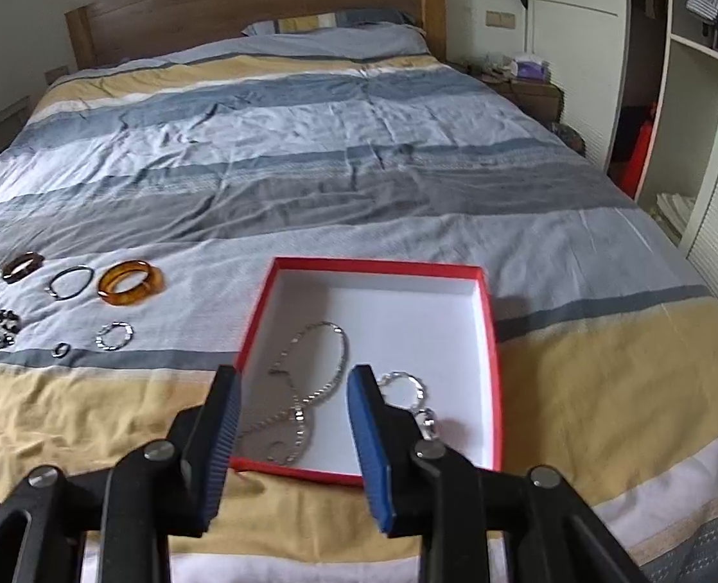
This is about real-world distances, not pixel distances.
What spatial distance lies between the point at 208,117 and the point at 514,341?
0.885 m

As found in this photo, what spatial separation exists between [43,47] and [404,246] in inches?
88.97

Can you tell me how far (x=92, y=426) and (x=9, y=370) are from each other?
0.157m

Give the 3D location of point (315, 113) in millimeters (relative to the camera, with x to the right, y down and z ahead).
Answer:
(-92, -412, 845)

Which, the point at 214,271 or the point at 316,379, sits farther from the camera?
the point at 214,271

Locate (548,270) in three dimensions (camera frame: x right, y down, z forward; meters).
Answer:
(0.220, -0.021, 0.418)

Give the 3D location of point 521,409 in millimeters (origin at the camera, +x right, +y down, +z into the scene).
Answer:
(137, 98, 299)

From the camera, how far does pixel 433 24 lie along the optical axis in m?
1.519

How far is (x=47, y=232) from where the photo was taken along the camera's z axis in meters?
0.501

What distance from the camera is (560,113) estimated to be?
5.095 ft

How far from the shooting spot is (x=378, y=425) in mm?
94

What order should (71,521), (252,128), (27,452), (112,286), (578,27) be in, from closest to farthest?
(71,521)
(27,452)
(112,286)
(252,128)
(578,27)

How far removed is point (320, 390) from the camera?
1.064ft

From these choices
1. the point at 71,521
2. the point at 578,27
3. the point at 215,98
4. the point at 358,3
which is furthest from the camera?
the point at 358,3

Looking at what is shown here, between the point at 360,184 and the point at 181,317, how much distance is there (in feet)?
1.080

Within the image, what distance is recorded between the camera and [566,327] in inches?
13.90

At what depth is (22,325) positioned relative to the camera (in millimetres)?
353

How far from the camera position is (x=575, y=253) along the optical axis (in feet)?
1.441

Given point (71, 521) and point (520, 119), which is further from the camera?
point (520, 119)

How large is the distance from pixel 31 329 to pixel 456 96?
1.050 m

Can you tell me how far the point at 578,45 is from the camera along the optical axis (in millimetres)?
1261

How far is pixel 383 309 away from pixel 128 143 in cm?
79.3

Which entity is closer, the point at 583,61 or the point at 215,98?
the point at 215,98
